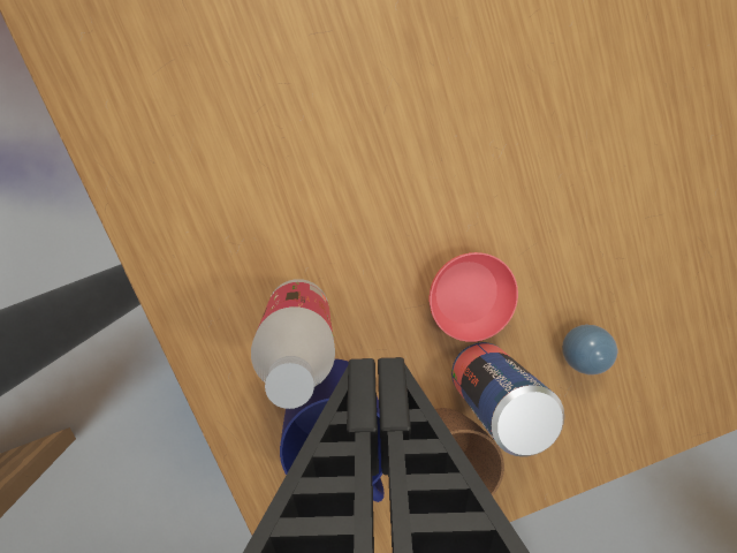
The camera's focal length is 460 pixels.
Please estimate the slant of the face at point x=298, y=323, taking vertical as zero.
25 degrees
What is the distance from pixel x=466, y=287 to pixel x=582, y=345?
0.13 m
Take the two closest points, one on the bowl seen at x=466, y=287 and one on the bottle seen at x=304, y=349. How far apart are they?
0.10 m
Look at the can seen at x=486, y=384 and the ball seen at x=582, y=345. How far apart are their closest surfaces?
0.05 m
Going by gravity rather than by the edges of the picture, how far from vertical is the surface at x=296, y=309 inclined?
1 degree
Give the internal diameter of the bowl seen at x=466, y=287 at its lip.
0.09 m
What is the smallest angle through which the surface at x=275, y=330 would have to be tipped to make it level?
65 degrees
